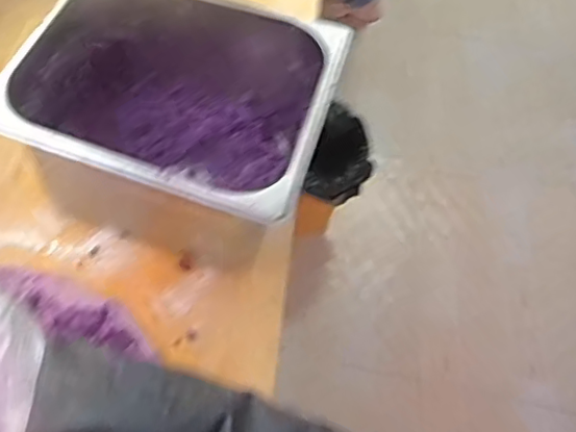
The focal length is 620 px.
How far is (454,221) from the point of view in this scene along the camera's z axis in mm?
1712

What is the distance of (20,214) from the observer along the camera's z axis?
675 millimetres

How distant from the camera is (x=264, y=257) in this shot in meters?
0.699

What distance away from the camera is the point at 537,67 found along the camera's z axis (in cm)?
190.8

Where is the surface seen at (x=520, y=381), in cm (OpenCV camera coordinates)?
(48.4, 34.3, 155.8)

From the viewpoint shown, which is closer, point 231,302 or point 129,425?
point 129,425

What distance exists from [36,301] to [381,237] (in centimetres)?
109.4

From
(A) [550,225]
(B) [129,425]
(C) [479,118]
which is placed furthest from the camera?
(C) [479,118]

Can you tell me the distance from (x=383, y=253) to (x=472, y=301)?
226 millimetres

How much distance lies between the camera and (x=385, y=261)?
160.0 cm

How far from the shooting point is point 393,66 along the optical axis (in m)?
1.906

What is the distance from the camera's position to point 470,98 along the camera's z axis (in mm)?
1912

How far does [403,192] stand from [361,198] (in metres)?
0.125

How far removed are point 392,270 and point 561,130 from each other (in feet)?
2.146

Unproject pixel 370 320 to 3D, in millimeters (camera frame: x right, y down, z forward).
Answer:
(170, 223, 1519)

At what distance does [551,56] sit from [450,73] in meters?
0.271

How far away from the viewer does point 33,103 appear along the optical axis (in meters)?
0.622

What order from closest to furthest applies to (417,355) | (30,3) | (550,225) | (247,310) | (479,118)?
(247,310) → (30,3) → (417,355) → (550,225) → (479,118)

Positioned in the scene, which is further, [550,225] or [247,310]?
[550,225]

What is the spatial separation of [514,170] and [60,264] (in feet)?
4.670

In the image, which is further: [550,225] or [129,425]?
[550,225]

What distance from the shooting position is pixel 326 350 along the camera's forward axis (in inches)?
56.09

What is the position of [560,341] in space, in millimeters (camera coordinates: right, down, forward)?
(589, 264, 1605)
